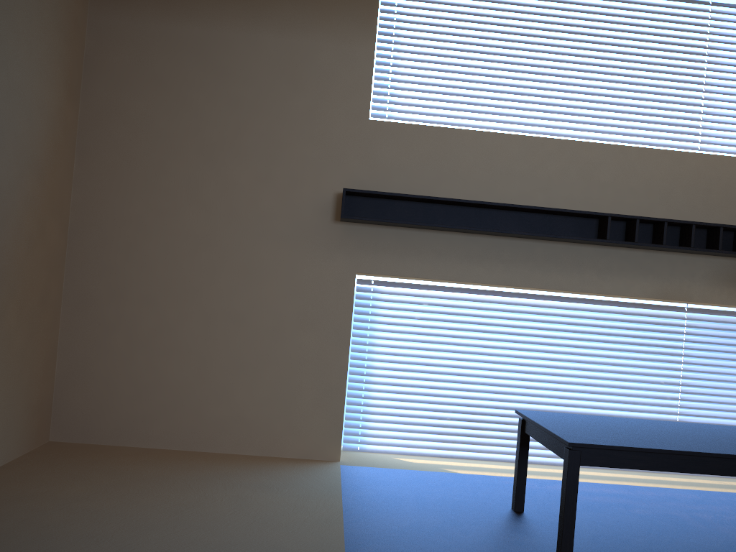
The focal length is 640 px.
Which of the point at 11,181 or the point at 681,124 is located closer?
the point at 11,181

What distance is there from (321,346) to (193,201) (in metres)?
1.41

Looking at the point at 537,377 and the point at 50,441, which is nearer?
the point at 50,441

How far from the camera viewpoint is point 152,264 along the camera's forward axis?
182 inches

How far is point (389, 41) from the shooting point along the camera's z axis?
5085 mm

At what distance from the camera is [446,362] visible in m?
5.11

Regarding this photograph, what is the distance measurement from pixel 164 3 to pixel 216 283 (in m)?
2.07

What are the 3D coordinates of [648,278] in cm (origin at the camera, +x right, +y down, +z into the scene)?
(213, -11, 484)

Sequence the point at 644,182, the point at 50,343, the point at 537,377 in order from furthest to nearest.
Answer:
1. the point at 537,377
2. the point at 644,182
3. the point at 50,343

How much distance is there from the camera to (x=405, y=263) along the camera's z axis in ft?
15.5

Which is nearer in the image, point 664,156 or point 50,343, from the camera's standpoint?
point 50,343

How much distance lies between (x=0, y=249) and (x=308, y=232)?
6.48 feet

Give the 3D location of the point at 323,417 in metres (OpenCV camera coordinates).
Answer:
(-0.33, 0.92, 4.69)

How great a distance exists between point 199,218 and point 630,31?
376 cm

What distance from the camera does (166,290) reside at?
182 inches

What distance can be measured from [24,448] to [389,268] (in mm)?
2759

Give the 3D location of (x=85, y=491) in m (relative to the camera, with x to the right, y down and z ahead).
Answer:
(-1.58, 1.11, 3.56)

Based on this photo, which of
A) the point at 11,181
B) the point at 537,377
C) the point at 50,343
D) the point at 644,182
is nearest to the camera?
the point at 11,181

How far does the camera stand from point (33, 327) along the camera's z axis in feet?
13.7

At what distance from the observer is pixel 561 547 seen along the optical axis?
3.09 meters

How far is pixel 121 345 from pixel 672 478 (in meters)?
4.35

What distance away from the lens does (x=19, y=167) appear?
3.82 meters

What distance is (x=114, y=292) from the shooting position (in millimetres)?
4602
